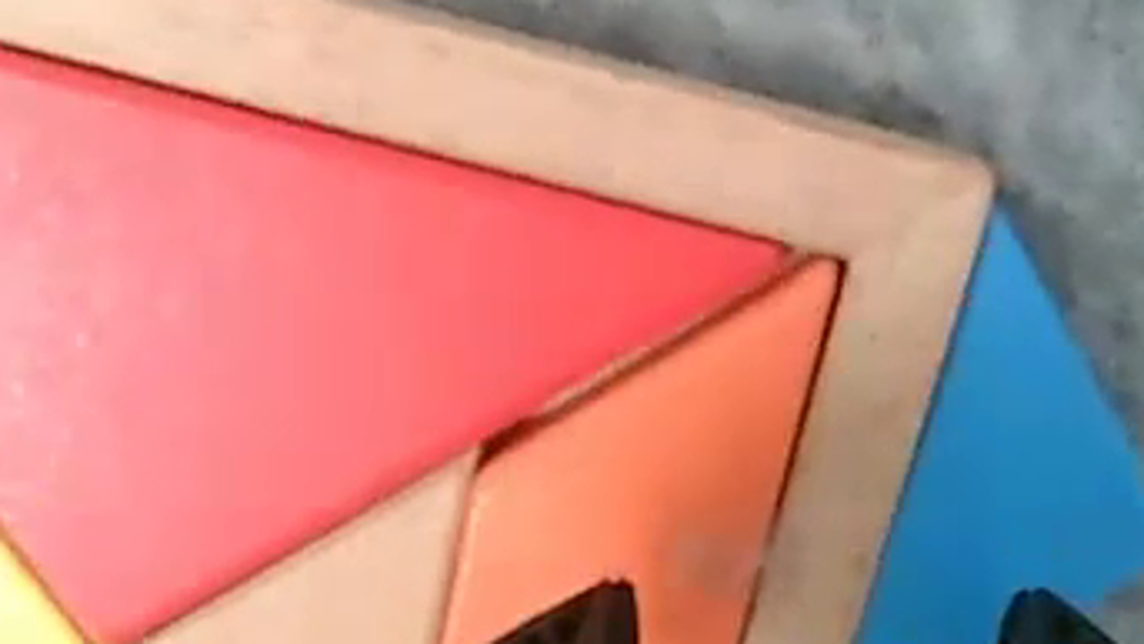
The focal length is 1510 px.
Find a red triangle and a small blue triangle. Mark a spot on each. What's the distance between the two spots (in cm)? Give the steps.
Red triangle: at (185, 325), depth ≈ 12.4 cm
Small blue triangle: at (1032, 492), depth ≈ 13.1 cm
Difference across the image ≈ 7.2 cm
Depth difference = 13.1 - 12.4 = 0.7 cm
Total distance = sqrt(difference across the image^2 + depth difference^2) = sqrt(7.2^2 + 0.7^2) = 7.2 cm
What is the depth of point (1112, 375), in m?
0.14
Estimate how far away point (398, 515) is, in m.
0.13
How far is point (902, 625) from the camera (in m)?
0.14
